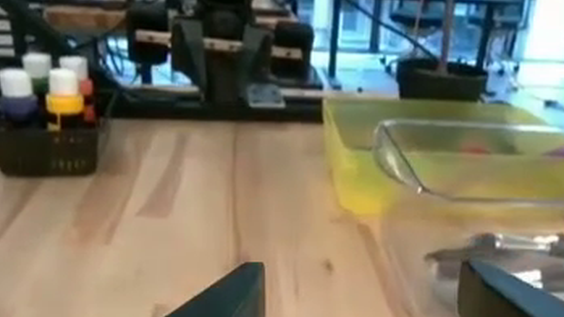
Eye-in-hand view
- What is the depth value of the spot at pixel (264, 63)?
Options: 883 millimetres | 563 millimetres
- 563 millimetres
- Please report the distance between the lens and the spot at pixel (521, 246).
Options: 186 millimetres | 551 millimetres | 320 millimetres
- 320 millimetres
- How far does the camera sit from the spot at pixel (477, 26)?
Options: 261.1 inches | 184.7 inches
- 184.7 inches
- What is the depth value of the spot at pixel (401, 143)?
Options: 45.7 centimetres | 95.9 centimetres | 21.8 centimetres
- 45.7 centimetres
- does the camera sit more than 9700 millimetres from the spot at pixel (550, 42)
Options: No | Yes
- No
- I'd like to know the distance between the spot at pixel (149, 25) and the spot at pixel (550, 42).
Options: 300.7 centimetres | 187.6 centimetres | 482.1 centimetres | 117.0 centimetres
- 482.1 centimetres
